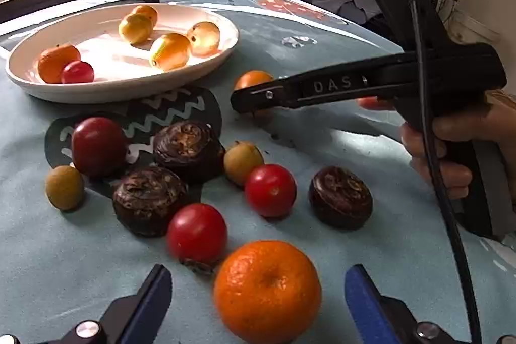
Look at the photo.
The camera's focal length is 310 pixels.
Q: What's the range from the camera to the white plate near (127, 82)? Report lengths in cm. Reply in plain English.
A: The camera sees the white plate near (127, 82) at a depth of 20.2 cm.
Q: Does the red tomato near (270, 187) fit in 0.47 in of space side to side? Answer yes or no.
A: no
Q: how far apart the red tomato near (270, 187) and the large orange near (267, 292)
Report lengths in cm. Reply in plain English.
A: The large orange near (267, 292) lies at a distance from the red tomato near (270, 187) of about 6.7 cm.
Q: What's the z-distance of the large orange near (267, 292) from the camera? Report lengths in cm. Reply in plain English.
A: Looking through the camera, the large orange near (267, 292) is about 11.3 cm away.
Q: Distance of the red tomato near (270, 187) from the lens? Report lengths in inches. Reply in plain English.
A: Looking through the camera, the red tomato near (270, 187) is about 6.6 in away.
